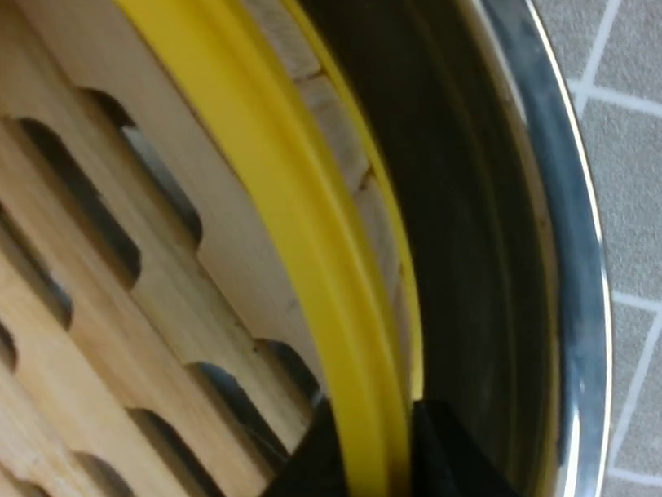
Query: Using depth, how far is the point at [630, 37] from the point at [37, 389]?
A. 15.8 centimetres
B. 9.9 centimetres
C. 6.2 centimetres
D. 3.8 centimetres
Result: A.
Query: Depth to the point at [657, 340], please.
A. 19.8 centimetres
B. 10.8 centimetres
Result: A.
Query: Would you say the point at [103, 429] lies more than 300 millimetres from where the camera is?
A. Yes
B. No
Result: B.
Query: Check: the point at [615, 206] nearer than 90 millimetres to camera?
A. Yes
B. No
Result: B.
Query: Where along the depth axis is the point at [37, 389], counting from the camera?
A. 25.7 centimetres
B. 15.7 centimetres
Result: B.
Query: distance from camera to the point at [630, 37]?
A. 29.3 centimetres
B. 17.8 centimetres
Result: B.
